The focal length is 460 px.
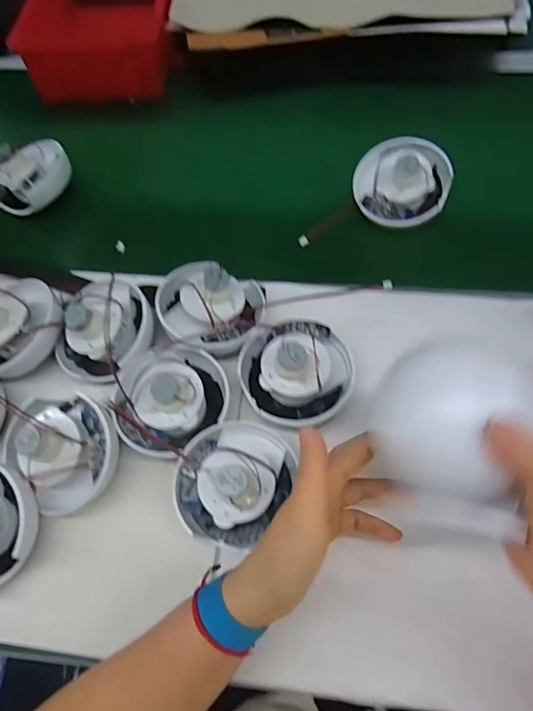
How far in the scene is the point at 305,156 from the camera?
0.801 metres

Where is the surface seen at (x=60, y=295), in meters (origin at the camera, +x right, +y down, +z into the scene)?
(-0.206, -0.060, 0.462)

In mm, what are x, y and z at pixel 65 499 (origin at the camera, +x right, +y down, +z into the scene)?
(-172, 123, 388)

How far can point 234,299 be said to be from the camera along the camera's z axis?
456 millimetres

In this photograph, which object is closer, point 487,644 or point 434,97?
point 487,644

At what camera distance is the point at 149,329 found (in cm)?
45.0

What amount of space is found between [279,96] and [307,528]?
711mm

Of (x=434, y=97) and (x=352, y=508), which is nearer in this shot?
(x=352, y=508)

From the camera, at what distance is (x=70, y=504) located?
0.389 metres

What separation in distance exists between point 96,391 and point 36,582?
177mm

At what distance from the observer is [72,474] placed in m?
0.384

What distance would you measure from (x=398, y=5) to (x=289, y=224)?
34.6 centimetres

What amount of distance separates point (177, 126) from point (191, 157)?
0.048m

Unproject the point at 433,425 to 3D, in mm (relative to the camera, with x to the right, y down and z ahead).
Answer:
(116, 49, 320)

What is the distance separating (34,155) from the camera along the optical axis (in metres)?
0.562

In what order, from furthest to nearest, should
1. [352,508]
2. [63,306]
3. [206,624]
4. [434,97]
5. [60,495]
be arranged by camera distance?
[434,97] → [63,306] → [60,495] → [352,508] → [206,624]

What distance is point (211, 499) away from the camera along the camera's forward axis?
370mm

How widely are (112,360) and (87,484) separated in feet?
0.371

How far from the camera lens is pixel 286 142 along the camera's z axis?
30.96 inches

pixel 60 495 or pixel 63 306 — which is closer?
pixel 60 495

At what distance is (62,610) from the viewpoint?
397 mm

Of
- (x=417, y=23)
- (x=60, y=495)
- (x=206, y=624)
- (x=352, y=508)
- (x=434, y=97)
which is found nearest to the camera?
(x=206, y=624)

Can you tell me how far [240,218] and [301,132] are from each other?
0.173 metres
